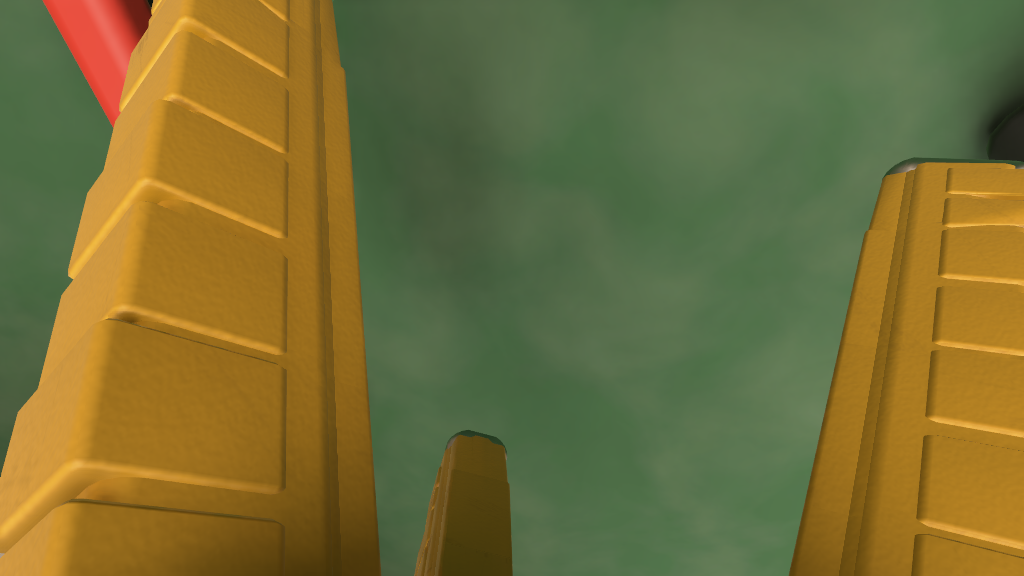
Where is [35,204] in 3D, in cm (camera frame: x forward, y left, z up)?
(20.4, 14.5, 2.5)

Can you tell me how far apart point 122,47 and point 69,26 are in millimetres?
11

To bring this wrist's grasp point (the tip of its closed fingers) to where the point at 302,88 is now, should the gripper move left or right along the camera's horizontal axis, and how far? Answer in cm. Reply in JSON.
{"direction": "left", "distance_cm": 3.5}

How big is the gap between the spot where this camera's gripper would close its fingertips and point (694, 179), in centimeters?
6.2

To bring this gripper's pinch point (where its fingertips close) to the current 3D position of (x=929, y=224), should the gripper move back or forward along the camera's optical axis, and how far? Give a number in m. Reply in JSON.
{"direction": "back", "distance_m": 0.036}

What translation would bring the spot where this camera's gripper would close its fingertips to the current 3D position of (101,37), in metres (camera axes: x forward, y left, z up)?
(0.016, 0.101, 0.048)

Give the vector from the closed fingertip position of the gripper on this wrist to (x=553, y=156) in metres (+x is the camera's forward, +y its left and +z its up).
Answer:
(0.043, -0.002, 0.026)

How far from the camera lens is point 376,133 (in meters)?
0.179

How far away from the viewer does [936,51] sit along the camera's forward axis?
153 millimetres

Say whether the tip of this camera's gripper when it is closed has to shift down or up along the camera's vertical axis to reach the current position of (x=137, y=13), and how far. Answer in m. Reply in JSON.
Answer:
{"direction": "up", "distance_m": 0.055}

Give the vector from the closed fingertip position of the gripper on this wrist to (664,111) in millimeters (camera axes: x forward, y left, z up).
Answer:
(33, -29, 35)

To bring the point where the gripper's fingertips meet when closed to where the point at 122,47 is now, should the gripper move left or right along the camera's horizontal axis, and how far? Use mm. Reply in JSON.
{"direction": "left", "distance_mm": 98}

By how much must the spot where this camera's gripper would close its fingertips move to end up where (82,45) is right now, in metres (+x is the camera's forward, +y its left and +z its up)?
(0.017, 0.107, 0.046)

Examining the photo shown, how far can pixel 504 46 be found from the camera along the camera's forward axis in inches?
6.36

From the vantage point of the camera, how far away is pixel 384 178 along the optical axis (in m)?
0.187

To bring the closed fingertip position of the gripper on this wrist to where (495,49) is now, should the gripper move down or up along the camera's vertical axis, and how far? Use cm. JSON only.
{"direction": "up", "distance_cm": 4.9}

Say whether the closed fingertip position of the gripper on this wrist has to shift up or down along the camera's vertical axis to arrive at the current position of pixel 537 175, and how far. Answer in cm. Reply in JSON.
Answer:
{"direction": "up", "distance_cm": 2.2}

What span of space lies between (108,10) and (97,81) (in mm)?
18

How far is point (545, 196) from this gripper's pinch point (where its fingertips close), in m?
0.053
